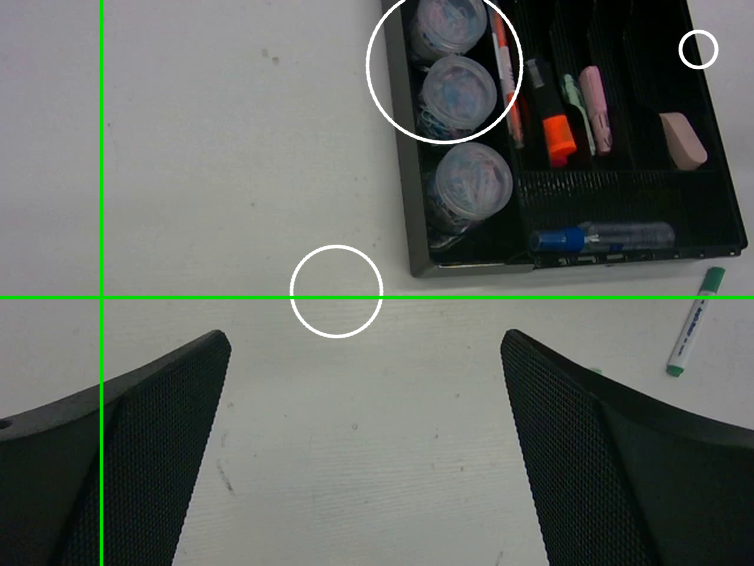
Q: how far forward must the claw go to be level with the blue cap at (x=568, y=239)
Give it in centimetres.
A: 20.4 centimeters forward.
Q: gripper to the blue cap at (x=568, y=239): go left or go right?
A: Right, no doubt.
